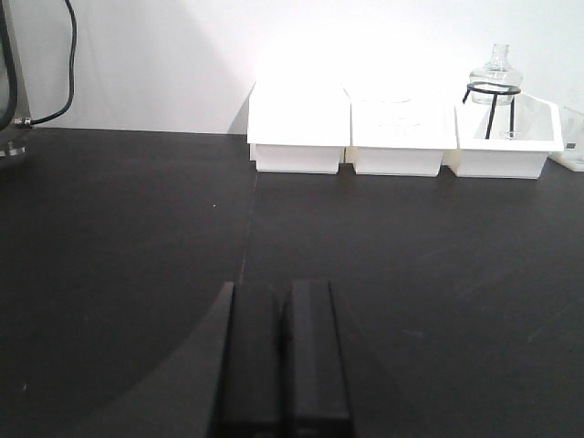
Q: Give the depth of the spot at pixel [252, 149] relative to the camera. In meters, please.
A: 0.725 meters.
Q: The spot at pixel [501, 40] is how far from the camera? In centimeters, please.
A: 82.5 centimeters.
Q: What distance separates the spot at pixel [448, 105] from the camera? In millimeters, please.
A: 687 millimeters.
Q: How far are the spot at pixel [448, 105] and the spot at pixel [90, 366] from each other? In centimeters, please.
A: 59.3 centimeters.
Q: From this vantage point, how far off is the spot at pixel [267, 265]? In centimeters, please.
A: 46.2 centimeters.
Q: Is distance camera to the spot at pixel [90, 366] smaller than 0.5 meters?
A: Yep.
